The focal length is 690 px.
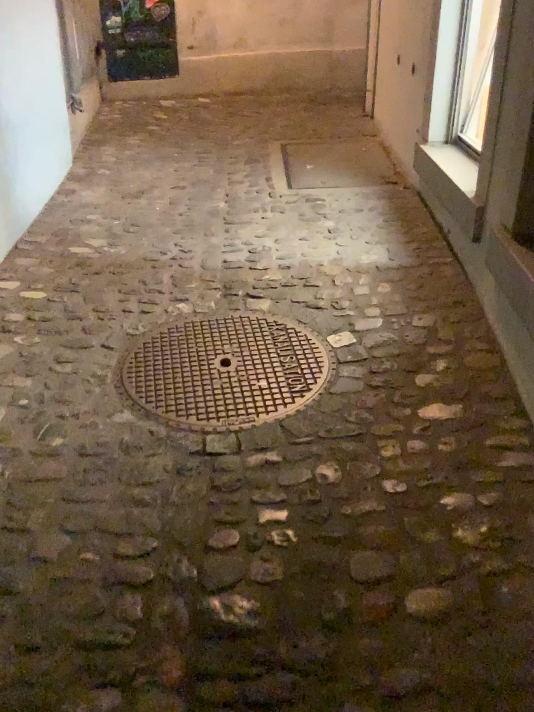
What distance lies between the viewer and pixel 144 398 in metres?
2.14

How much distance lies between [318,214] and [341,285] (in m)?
0.81

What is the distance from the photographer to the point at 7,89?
2956mm

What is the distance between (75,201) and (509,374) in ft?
7.96

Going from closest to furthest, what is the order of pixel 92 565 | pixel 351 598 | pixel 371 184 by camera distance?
pixel 351 598 < pixel 92 565 < pixel 371 184

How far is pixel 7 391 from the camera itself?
7.01 ft

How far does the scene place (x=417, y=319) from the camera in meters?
2.47

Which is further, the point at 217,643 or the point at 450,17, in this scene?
the point at 450,17

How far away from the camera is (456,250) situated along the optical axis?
2.82 metres

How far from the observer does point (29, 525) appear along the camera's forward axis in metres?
1.64

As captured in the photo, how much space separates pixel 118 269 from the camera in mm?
2907

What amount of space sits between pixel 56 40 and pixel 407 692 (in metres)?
3.66

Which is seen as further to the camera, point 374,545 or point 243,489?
point 243,489

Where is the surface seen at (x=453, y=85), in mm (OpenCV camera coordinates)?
(861, -1247, 3236)

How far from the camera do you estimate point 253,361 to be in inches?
90.7

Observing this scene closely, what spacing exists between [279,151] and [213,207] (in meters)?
1.05

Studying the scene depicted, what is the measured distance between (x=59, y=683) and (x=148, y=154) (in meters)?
3.60

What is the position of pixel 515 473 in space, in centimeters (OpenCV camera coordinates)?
(63, 29, 174)

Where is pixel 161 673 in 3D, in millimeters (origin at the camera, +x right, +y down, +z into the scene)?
(-203, 609, 1316)

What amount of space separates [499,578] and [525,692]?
0.27m

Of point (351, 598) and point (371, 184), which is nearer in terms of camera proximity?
point (351, 598)

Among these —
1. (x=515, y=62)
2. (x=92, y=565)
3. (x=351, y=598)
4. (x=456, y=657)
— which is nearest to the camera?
(x=456, y=657)

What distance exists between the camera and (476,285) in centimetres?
259
